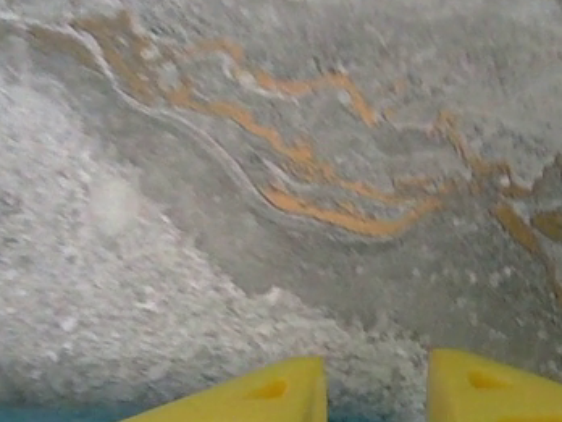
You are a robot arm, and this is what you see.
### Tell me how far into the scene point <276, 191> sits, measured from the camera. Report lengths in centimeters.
12.2 centimeters.

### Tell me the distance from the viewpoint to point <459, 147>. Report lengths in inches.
4.3 inches.

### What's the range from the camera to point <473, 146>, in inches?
4.2 inches.

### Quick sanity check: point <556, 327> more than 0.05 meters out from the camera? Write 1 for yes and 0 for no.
1

